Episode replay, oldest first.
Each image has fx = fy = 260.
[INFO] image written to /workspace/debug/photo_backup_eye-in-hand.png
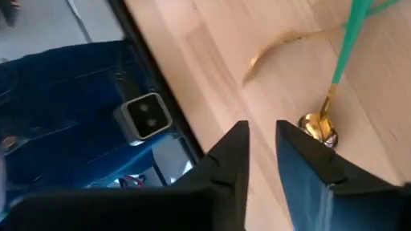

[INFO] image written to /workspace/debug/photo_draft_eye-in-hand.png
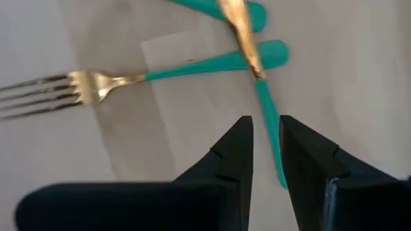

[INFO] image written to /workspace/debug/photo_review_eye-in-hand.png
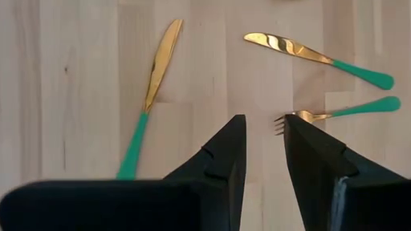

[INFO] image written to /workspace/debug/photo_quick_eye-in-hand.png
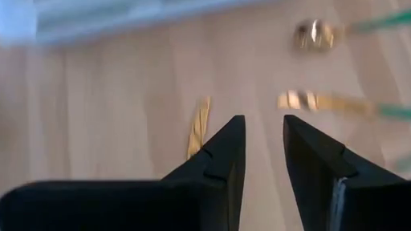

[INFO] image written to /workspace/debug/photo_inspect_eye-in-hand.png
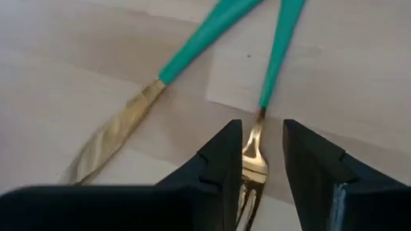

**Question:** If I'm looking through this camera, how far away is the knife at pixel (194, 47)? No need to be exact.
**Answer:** 17 cm

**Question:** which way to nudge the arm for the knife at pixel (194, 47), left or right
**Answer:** left

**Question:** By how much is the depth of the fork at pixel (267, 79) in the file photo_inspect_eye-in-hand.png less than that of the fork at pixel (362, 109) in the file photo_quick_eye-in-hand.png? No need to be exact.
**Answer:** 18 cm

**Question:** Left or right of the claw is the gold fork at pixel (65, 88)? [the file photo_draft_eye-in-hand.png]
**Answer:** left

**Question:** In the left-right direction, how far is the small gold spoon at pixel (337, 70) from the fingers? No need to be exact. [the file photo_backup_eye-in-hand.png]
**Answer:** 6 cm right

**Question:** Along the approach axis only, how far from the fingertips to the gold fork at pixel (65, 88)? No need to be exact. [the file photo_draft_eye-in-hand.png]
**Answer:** 8 cm

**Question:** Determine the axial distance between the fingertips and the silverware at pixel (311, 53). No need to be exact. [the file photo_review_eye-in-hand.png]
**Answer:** 27 cm

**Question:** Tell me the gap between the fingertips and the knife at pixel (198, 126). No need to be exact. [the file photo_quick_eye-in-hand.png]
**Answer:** 22 cm

